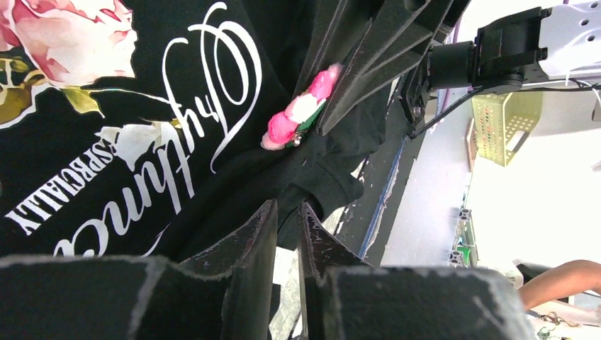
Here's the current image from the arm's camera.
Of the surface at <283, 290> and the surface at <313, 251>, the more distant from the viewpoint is the surface at <283, 290>.
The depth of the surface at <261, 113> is 20.5 cm.
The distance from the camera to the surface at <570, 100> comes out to 84.7 cm.
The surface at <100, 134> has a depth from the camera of 13.3 cm.
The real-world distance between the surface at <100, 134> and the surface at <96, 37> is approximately 4.1 cm.
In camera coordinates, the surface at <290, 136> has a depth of 16.4 cm.
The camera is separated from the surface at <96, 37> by 13.0 cm.
